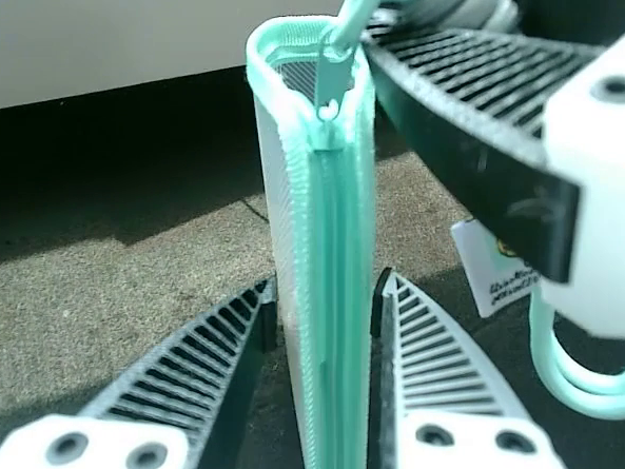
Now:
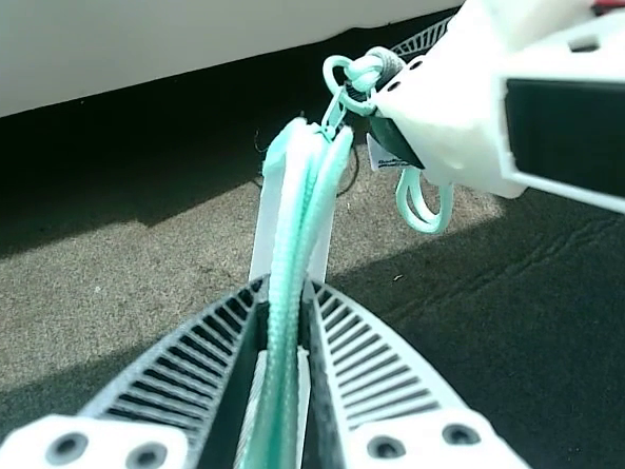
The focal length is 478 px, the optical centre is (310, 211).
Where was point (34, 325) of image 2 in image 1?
out of view
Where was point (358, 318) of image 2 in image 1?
on the gripper
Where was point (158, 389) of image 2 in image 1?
on the gripper
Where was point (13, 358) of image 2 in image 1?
out of view
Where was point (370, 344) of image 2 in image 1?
on the gripper
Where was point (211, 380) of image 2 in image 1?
on the gripper
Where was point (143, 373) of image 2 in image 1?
on the gripper
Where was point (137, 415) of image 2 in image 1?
on the gripper
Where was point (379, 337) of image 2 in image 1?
on the gripper
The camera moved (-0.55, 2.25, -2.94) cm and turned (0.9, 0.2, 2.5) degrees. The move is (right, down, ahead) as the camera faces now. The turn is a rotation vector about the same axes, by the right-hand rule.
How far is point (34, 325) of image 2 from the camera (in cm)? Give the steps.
In image 1: out of view, so can't triangulate
Depth ≈ 31.9 cm
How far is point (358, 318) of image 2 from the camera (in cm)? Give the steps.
In image 1: it moves with the camera, so can't triangulate
Depth ≈ 11.4 cm
